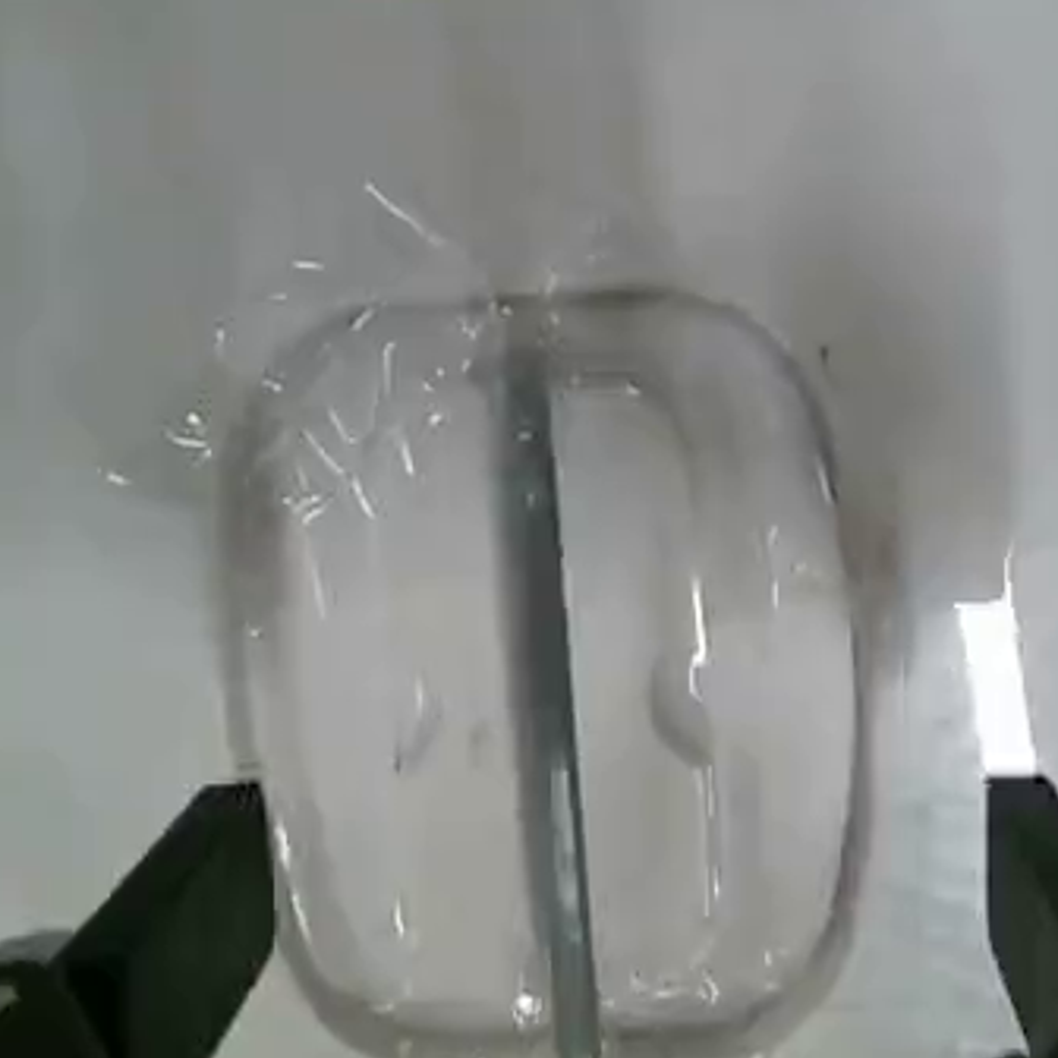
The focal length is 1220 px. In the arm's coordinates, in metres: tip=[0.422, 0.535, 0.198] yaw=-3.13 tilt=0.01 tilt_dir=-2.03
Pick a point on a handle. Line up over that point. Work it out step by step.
Handle: at (536, 688)
Going straight down, the gripper lands at: (647, 717)
Offset right in the picture: about -0.016 m
Offset up in the picture: about 0.004 m
Picture right, in the arm's axes = (cos(yaw), sin(yaw)) = (cos(-3.13), sin(-3.13)) = (-1.000, -0.012)
Picture up, in the arm's axes = (-sin(yaw), cos(yaw)) = (0.012, -1.000)
Move = offset right * picture right + offset up * picture up = -0.016 * (-1.000, -0.012) + 0.004 * (0.012, -1.000) = (0.016, -0.004) m
Target = tip + move = (0.422, 0.535) + (0.016, -0.004) = (0.438, 0.531) m
Distance to move = sqrt(0.016^2 + (-0.004)^2) = 0.016 m
Lined up before the move (within 0.02 m)? 0.016 < 0.02, so yes
